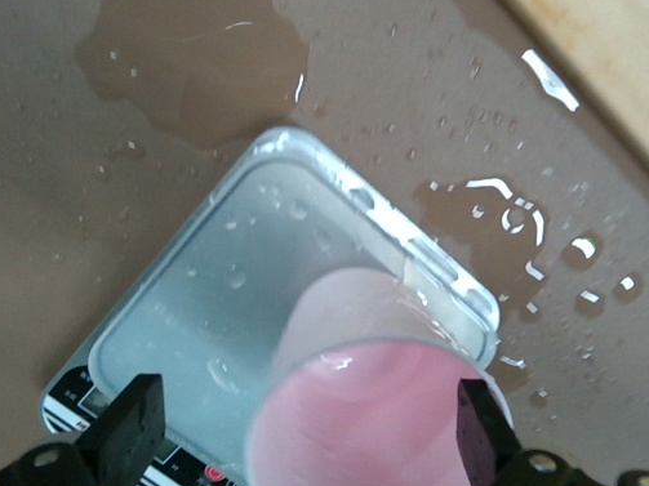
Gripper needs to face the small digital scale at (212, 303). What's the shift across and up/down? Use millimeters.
Left: 47 mm, up: 20 mm
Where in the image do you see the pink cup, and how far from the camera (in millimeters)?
(365, 419), 193 mm
